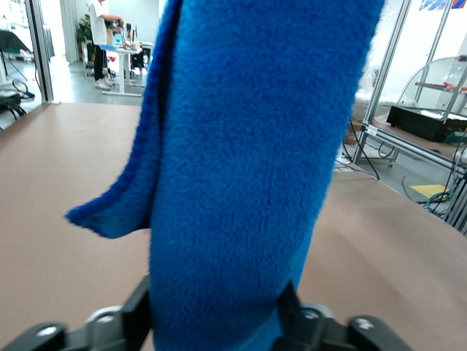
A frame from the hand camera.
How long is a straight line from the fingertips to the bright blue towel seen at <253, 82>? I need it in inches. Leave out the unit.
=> 4.7
